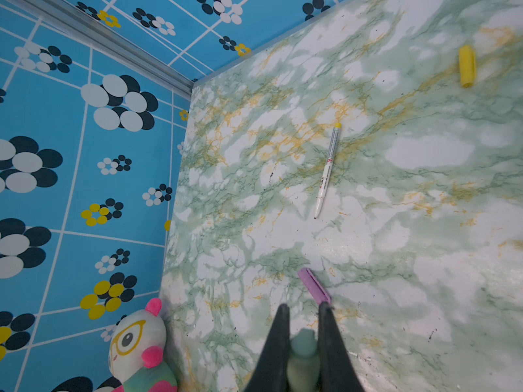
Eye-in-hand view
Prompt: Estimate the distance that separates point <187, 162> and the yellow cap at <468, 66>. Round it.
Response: Estimated: 56 cm.

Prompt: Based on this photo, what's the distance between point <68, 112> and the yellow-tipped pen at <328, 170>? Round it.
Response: They're about 55 cm apart.

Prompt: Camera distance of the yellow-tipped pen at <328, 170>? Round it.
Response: Around 29 cm.

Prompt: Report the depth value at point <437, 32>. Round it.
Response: Close to 22 cm.

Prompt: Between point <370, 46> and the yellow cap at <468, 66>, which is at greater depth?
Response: Point <370, 46> lies farther out.

